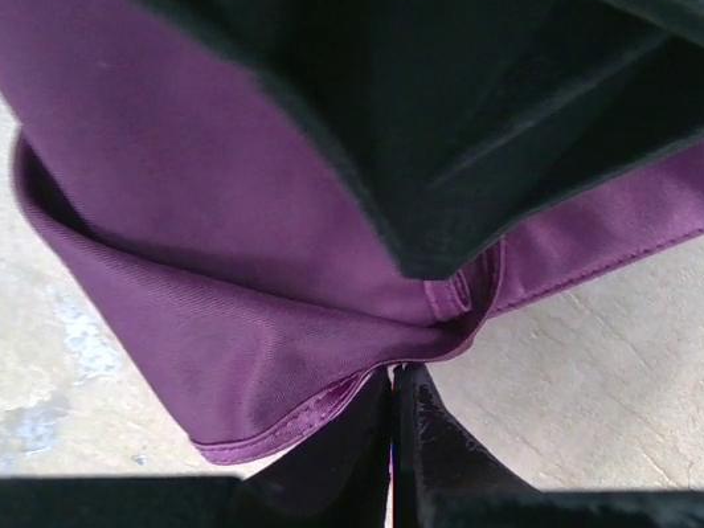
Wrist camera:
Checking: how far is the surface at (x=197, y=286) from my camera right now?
145 mm
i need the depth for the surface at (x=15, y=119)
146 mm
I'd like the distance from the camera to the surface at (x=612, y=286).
147 mm
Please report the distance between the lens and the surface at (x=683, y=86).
73 mm
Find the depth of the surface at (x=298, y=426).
154 mm
